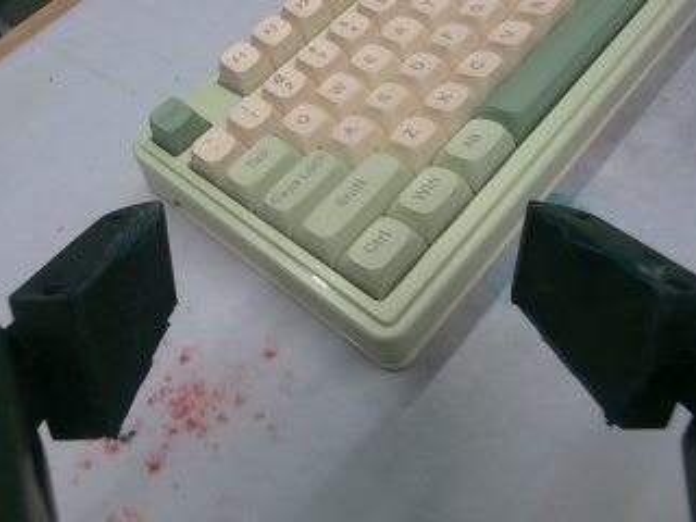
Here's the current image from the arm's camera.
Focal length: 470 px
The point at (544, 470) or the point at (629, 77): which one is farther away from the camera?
point at (629, 77)
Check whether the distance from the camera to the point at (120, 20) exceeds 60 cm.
no
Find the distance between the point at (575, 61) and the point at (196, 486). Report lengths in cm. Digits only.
18.5
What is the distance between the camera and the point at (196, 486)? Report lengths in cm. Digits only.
14.0
